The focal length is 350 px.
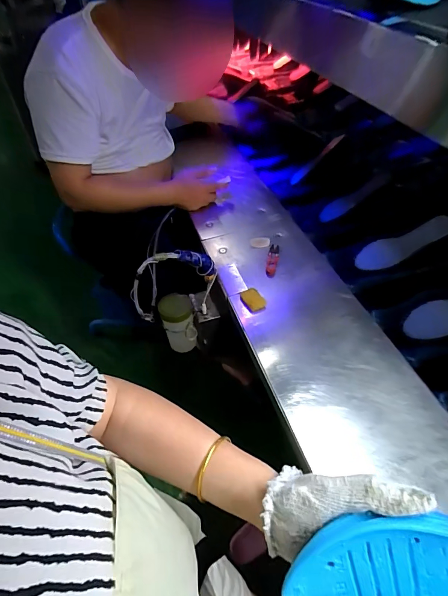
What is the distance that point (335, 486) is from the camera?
0.872 feet

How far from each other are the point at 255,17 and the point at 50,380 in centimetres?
97.5

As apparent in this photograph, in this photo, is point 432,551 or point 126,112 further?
point 126,112

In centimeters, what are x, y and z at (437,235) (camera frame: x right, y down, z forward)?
(47.2, -14.1, 81.7)

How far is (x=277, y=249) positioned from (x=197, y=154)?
65.6 centimetres

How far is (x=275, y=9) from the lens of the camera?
78.7cm

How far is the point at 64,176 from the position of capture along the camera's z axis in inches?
32.44

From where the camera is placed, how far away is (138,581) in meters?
0.214

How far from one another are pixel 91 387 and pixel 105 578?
0.518 feet

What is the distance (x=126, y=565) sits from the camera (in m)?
0.213

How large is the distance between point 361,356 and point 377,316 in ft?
0.520

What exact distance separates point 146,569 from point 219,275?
1.932 ft

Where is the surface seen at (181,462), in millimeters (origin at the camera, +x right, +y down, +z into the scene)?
(-41, 153, 327)

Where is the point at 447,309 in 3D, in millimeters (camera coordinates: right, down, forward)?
(429, 21, 713)

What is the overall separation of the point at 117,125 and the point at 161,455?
31.70 inches

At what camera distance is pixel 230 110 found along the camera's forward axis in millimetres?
1127

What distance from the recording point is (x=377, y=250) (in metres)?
0.846

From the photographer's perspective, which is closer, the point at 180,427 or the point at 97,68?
the point at 180,427

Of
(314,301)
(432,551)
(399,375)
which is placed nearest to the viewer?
(432,551)

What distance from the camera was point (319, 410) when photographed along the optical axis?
0.573 meters

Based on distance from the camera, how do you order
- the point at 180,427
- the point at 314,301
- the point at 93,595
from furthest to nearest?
the point at 314,301 > the point at 180,427 > the point at 93,595

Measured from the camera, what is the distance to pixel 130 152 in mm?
912

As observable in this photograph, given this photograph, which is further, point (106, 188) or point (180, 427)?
point (106, 188)
